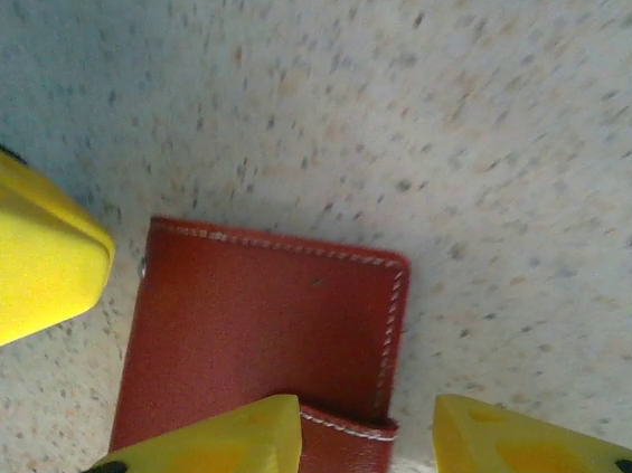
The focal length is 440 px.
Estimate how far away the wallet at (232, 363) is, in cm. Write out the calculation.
Physical span ≈ 7.5 cm
Endpoints: (129, 345), (391, 392)
Span in pixels = √((391 - 129)² + (392 - 345)²) = 266 px
Depth = focal length · physical span / span in pixels = 440 · 7.5 / 266 = 12.4 cm
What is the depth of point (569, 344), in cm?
11.6
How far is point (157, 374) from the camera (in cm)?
12.2
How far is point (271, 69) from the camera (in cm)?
13.5
